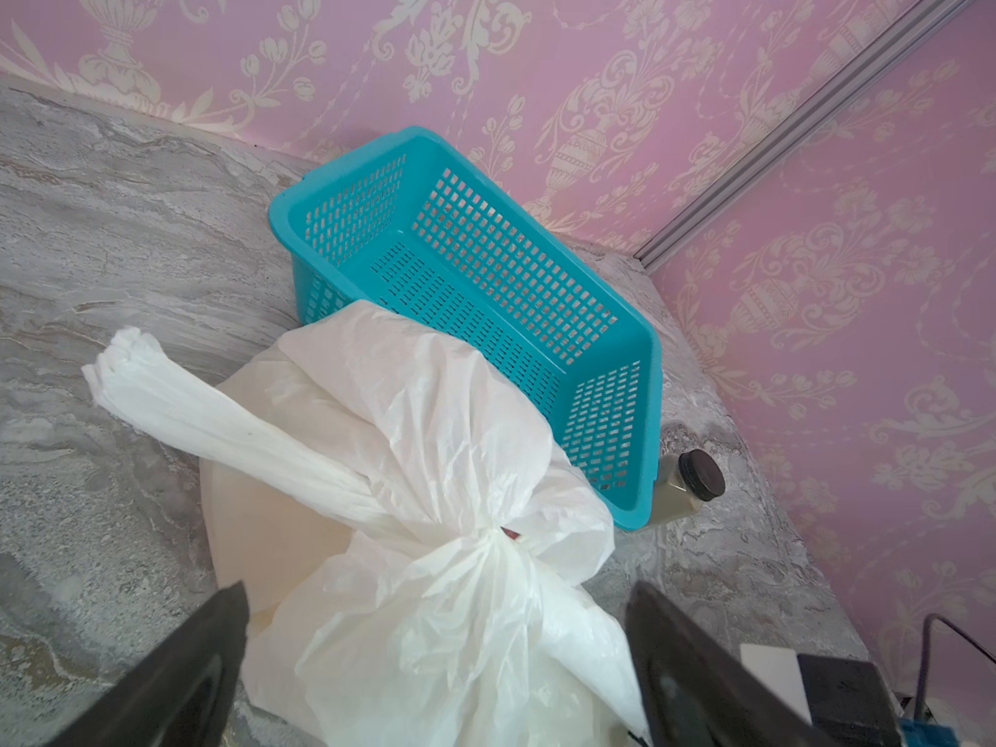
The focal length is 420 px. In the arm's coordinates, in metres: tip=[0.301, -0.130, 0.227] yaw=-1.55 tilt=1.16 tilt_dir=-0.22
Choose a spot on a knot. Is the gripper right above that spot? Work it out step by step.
Knot: at (489, 536)
Spot straight below the gripper: (258, 666)
Offset right in the image ≈ 0.052 m
Offset up in the image ≈ 0.034 m
Image right, in the arm's axes = (cos(yaw), sin(yaw)) = (cos(-1.55), sin(-1.55)) = (0.021, -1.000)
Image up, in the arm's axes = (-sin(yaw), cos(yaw)) = (1.000, 0.021)
Move = offset right · image right + offset up · image up = 0.052 · (0.021, -1.000) + 0.034 · (1.000, 0.021) = (0.035, -0.051) m
New position = tip + move = (0.301, -0.130) + (0.035, -0.051) = (0.336, -0.181) m
Length of the move = √(0.035² + (-0.051)²) = 0.062 m
Lined up (within 0.02 m)? 0.062 ≥ 0.02, so no
